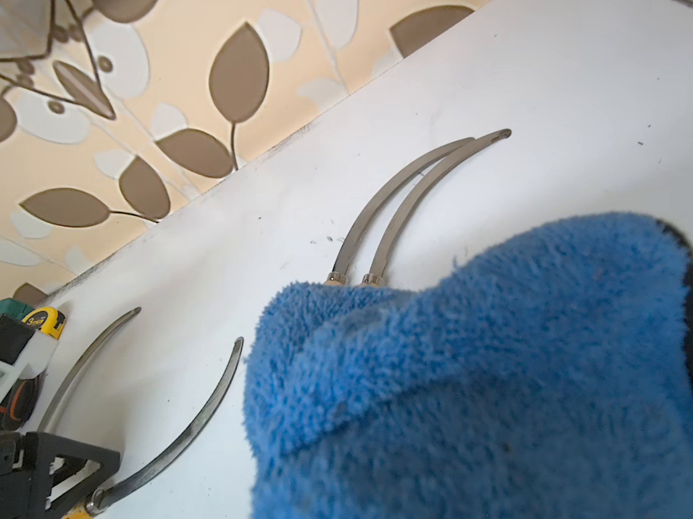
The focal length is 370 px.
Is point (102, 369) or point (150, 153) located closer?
point (102, 369)

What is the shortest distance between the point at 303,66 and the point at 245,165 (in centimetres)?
14.8

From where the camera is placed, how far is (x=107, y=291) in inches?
21.38

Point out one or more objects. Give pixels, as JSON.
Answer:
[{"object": "cloth", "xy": [491, 405]}]

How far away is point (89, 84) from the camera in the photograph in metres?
0.454

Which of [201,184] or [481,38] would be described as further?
[201,184]

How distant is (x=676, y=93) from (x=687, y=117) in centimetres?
2.6

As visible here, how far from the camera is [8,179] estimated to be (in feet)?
1.683

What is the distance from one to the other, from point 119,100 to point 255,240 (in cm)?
25.2

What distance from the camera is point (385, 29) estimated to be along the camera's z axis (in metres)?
0.478

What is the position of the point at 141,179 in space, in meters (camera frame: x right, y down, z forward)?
(-0.302, -0.109, 0.546)

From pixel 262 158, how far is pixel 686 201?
1.463 ft

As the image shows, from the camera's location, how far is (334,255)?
1.133ft

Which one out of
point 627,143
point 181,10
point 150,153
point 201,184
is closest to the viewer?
point 627,143

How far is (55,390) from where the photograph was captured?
457 millimetres

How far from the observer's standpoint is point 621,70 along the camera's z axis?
302mm

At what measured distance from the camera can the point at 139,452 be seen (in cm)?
32.7

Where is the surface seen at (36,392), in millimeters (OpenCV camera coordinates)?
(-397, 159, 465)
